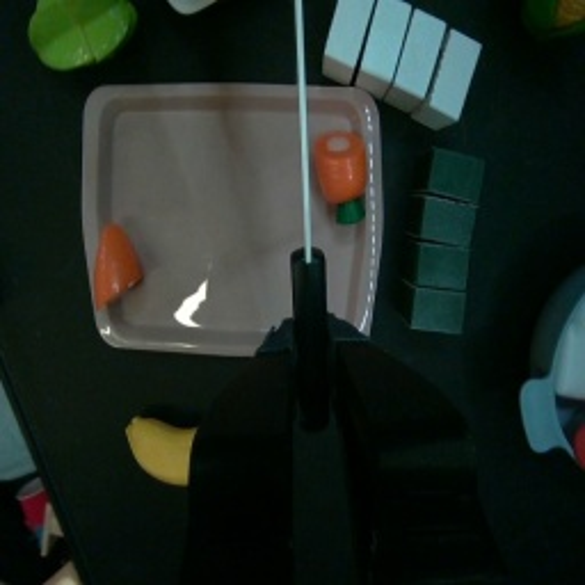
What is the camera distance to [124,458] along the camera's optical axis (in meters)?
0.299

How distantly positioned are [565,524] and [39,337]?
1.456 feet

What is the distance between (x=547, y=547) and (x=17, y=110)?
1.625 ft

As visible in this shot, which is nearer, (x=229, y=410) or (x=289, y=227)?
(x=229, y=410)

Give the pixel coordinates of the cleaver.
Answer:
(302,115)

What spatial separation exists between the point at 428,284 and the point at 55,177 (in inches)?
11.20

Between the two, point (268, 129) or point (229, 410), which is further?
point (268, 129)

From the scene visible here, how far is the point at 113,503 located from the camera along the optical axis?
304 millimetres

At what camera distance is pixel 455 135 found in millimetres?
262

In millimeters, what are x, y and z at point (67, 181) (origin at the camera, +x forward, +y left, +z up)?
(277, 176, 64)

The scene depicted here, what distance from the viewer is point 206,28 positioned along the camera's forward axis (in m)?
0.261

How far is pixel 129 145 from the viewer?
271 millimetres

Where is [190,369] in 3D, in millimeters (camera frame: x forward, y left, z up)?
(288, 83, -47)

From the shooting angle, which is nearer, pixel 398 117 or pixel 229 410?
pixel 229 410

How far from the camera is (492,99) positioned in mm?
259

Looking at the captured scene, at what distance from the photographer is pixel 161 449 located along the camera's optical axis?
0.874 ft

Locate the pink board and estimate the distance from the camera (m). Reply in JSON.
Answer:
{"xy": [138, 206], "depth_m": 0.275}

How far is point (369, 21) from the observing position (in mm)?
224
